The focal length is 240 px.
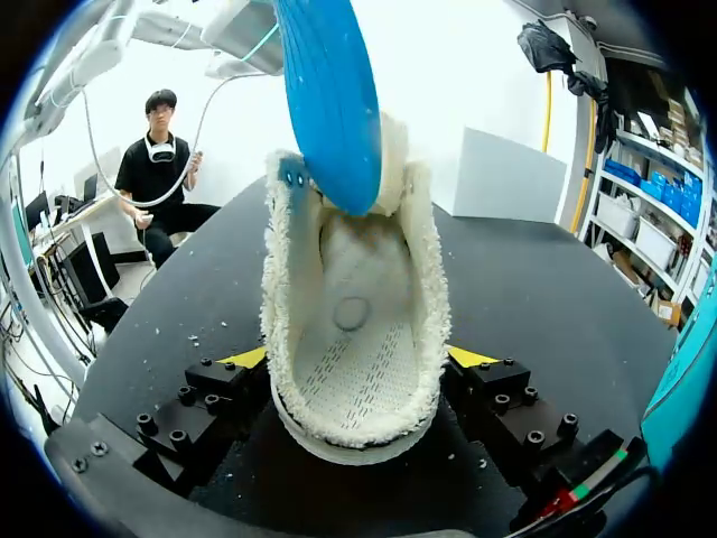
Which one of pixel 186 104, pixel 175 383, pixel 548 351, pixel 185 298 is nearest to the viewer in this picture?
pixel 175 383

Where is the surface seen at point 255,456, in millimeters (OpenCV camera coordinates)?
(-47, 85, 72)

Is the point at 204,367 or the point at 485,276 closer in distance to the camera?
the point at 204,367

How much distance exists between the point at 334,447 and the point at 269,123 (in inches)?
55.32

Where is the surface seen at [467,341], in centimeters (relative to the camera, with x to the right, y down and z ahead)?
(7.0, 4.9, 13.7)

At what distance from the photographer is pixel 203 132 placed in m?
1.081

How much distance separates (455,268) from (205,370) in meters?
0.210

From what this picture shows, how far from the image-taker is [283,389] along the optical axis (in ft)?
0.220

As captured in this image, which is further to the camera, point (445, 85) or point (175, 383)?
point (445, 85)

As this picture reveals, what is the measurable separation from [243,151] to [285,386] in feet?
4.868

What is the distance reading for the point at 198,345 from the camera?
0.395ft

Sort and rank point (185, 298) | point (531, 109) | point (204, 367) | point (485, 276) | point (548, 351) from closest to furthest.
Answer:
point (204, 367), point (548, 351), point (185, 298), point (485, 276), point (531, 109)

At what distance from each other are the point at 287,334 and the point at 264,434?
5.7cm

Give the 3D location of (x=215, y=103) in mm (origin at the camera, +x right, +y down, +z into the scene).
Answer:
(-867, -977, 973)

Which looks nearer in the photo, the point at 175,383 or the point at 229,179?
the point at 175,383

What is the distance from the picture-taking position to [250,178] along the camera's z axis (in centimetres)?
126.9

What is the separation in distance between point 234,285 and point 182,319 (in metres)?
0.055

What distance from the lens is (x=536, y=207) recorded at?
0.356 metres

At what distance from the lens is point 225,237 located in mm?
254

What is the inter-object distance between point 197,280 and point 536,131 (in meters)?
1.575

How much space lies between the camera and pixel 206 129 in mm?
1070

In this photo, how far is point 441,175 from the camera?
355mm

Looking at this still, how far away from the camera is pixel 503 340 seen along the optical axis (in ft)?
0.445
